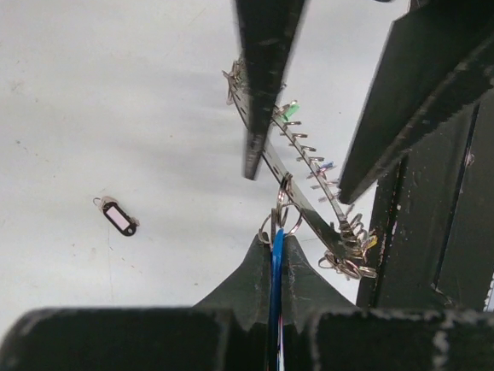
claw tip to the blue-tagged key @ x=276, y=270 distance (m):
0.05
